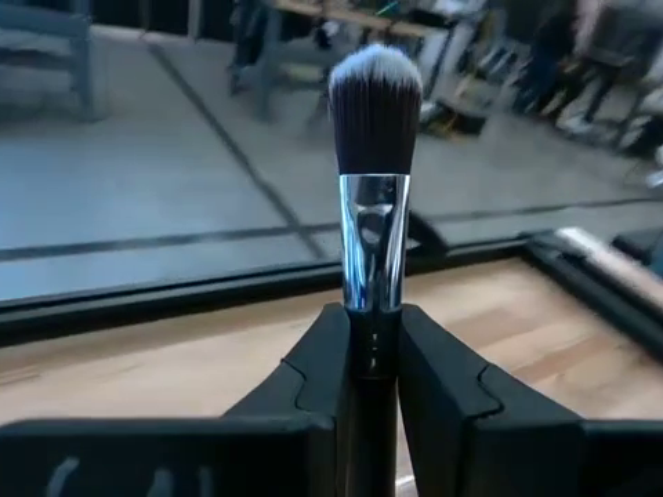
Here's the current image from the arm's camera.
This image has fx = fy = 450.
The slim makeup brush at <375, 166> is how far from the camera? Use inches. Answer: 3.6 in.
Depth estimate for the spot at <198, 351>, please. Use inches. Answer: 11.5 in.
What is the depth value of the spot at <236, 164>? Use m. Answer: 2.496 m.
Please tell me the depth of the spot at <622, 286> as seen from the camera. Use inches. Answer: 18.7 in.
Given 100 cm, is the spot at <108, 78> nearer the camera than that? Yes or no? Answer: No.
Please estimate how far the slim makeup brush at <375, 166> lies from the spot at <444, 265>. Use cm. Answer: 37.4 cm.
